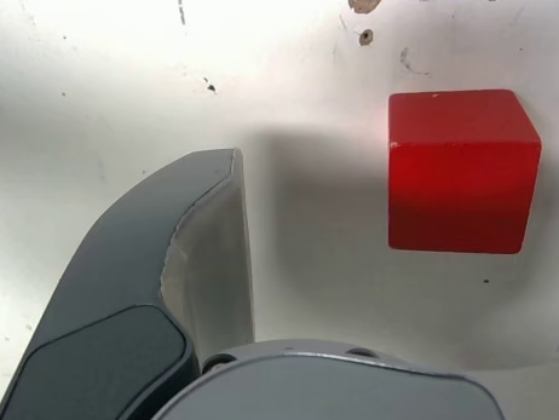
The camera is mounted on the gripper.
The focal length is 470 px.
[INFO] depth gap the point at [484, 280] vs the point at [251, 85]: 3.5 cm
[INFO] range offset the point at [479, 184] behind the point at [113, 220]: 4.7 cm
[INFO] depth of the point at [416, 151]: 13.9 cm
